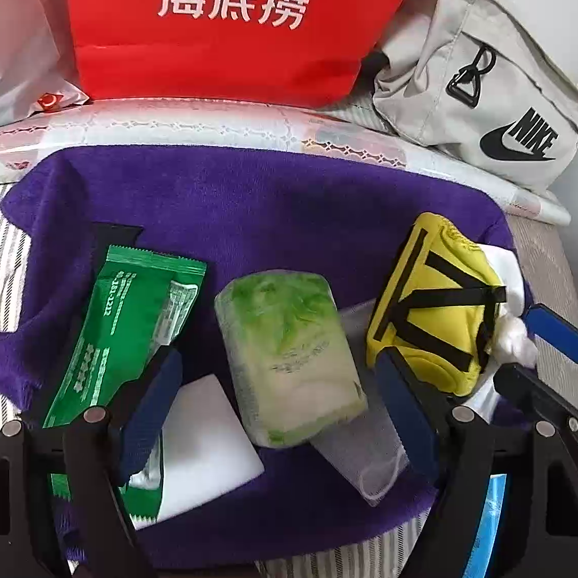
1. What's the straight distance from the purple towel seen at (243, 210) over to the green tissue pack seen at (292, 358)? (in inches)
The distance is about 3.6 in.
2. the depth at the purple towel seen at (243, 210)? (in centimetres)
It's roughly 18.1 cm from the lens.
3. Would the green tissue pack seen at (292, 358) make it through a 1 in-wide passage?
no
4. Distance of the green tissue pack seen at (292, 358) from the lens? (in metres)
It's roughly 0.130 m from the lens.
